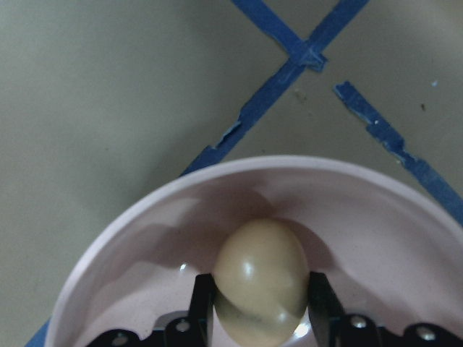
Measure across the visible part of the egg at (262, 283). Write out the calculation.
Physical span ≈ 4.0 cm
Edges: (215, 283), (307, 283)
Span in the image = 307 - 215 = 92 px
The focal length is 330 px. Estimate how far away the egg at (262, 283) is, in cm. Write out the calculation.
Distance from the camera = focal length · physical span / span in the image = 330 · 4.0 / 92 = 14.3 cm
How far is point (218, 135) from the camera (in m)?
0.181
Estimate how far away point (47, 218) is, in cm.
18.8
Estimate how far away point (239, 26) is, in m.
0.173
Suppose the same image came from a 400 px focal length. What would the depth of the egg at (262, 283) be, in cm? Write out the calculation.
Distance from the camera = focal length · physical span / span in the image = 400 · 4.0 / 92 = 17.4 cm
